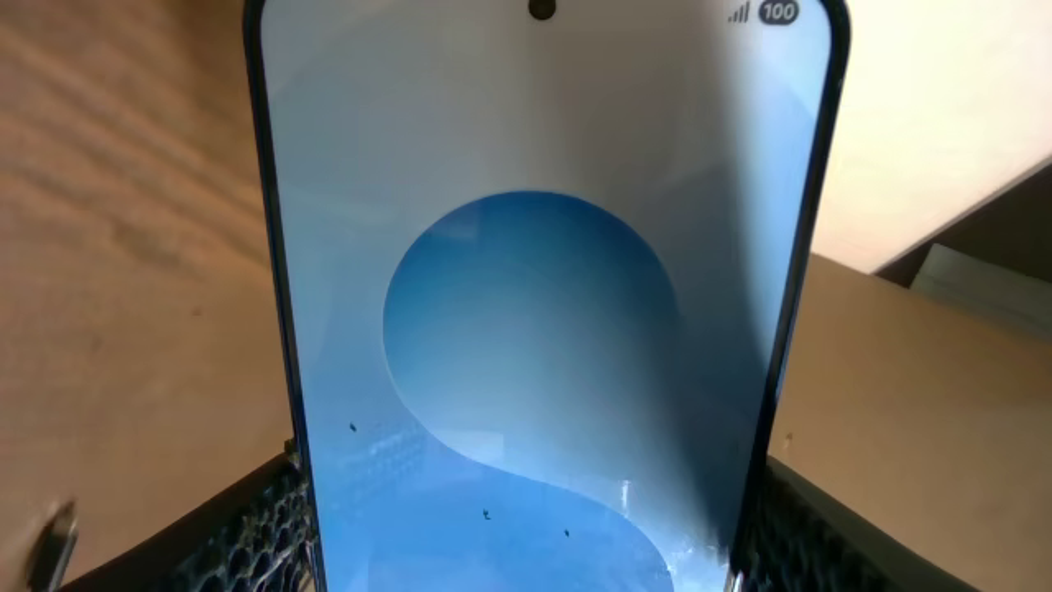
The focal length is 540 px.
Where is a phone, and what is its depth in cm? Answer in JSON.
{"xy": [543, 158], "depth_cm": 7.2}
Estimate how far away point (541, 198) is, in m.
0.073
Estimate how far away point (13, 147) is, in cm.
15.3
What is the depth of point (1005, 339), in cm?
77.3
